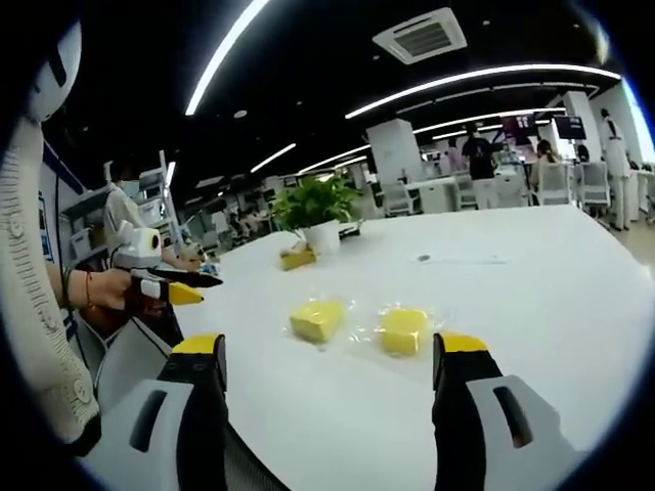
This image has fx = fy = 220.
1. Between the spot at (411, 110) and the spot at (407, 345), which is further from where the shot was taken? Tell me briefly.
Looks like the spot at (411, 110).
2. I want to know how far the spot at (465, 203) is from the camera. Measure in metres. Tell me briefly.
I'd say 2.64 m.
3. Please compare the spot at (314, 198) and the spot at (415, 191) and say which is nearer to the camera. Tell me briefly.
The nearer one is the spot at (314, 198).
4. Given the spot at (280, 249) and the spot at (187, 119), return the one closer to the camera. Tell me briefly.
I'd say the spot at (280, 249).
